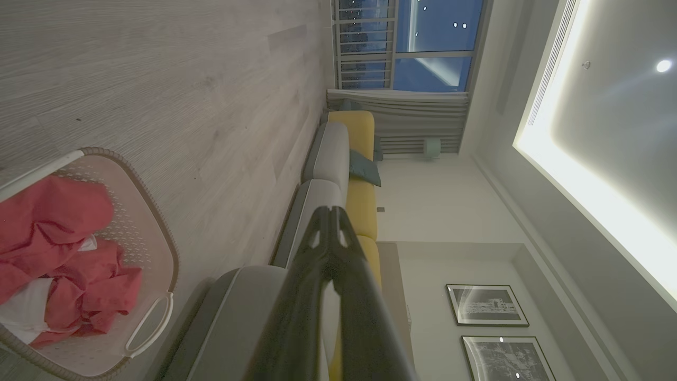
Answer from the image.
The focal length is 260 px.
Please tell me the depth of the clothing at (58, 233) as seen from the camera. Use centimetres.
Approximately 34.5 cm.

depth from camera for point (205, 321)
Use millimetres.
About 679 mm.

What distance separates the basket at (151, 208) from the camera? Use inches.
17.3 in.

